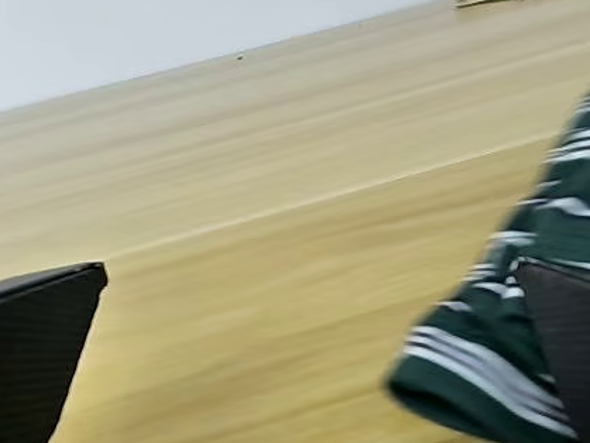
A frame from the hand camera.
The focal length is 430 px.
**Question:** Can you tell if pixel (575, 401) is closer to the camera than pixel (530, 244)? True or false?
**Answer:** true

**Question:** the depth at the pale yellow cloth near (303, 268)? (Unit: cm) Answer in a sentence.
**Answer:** I can't spot any pale yellow cloth.

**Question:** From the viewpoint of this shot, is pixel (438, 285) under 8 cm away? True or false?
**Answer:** false

